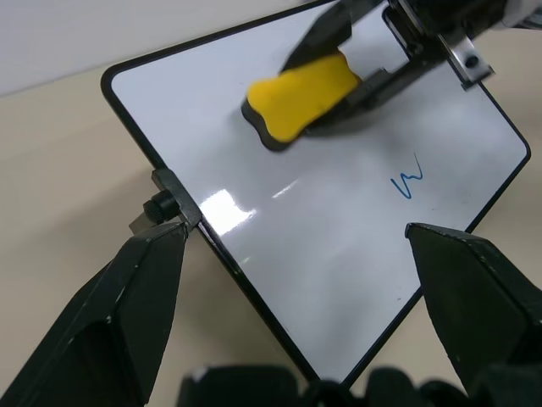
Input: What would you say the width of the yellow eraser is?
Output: 1.2 inches
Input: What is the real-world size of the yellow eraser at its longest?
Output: 2.7 inches
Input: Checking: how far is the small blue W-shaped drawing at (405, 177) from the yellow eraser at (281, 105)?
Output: 4.0 inches
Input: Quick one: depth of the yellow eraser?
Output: 7.0 inches
